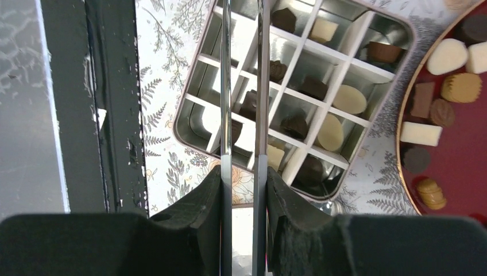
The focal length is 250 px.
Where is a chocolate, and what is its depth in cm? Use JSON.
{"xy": [423, 88], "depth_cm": 24.4}
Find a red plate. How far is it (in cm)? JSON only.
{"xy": [457, 169], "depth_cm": 27.2}
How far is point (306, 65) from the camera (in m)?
0.27
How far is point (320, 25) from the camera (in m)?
0.23
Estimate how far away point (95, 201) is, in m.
0.34
